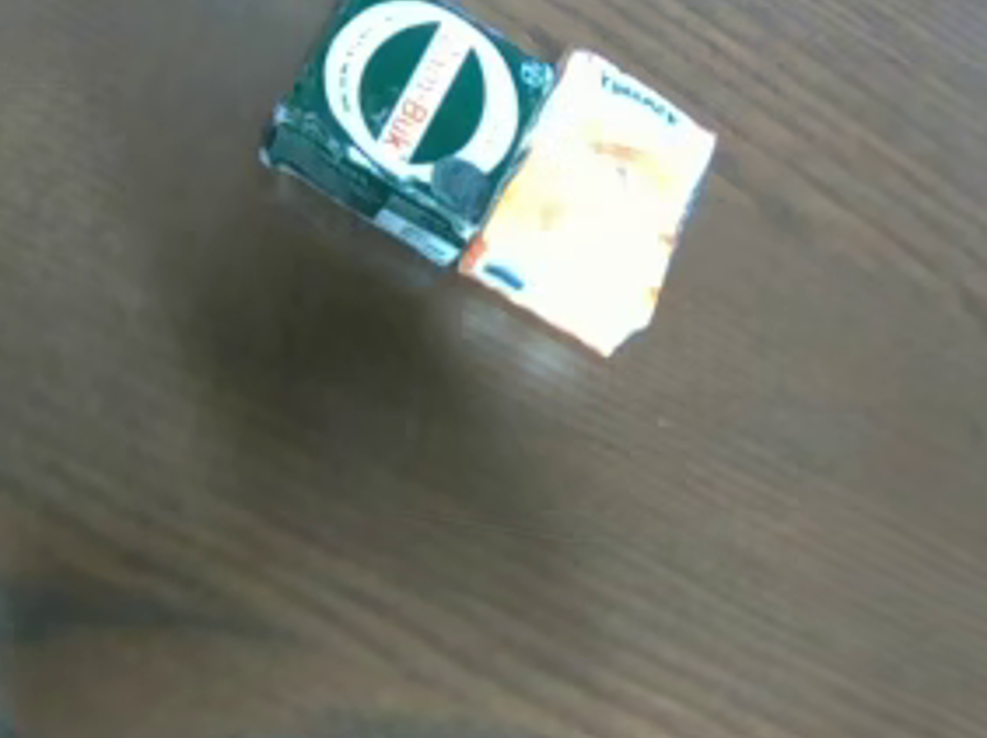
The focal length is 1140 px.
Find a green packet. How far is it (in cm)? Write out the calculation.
Location: (407, 106)
Endpoints: (312, 55), (506, 174)
Apparent size = sqrt((506 - 312)^2 + (174 - 55)^2) = 228 px
Actual size: about 6.1 cm
Depth = focal length * actual size / apparent size = 1140 * 6.1 / 228 = 30.5 cm
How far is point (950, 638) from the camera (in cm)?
34.8
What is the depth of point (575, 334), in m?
0.334
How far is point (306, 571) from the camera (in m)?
0.293
